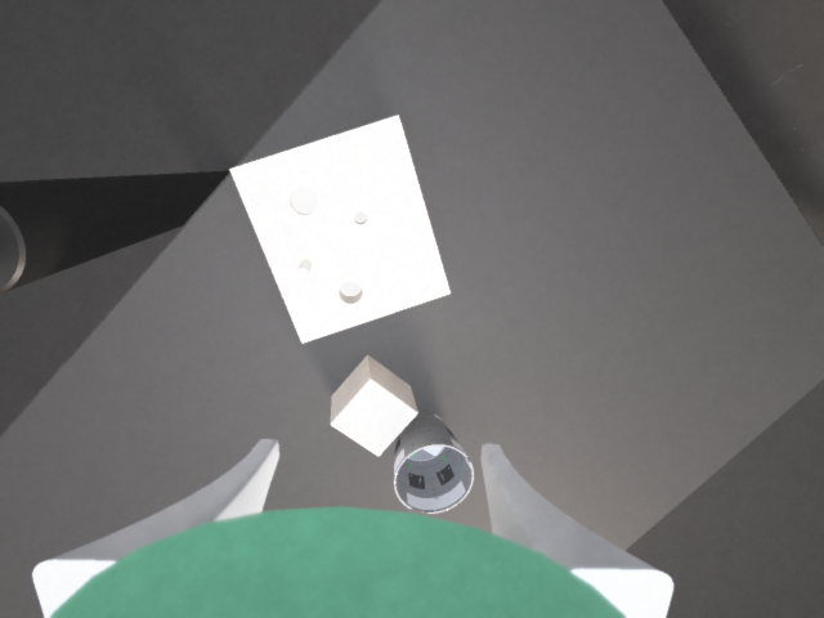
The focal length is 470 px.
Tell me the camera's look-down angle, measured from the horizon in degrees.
~71°
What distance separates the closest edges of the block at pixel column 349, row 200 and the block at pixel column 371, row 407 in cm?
~5.0 centimetres
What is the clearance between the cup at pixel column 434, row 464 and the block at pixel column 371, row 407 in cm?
~1.1 centimetres
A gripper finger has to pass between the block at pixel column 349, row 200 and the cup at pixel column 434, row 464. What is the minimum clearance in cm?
~12.0 centimetres
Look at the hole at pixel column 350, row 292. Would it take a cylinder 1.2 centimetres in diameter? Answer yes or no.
Yes
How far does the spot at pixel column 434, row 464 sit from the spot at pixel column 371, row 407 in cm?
~11.7 centimetres
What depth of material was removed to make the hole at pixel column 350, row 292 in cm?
~2.4 centimetres
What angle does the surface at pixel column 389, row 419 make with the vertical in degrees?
~90°
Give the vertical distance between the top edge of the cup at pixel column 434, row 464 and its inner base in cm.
~6.7 centimetres
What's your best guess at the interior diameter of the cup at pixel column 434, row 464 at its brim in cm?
~6.9 centimetres
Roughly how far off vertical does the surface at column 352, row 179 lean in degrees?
~90°
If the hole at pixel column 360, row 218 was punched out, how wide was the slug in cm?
~1.1 centimetres
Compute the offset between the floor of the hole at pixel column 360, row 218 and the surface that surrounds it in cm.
~1.6 centimetres
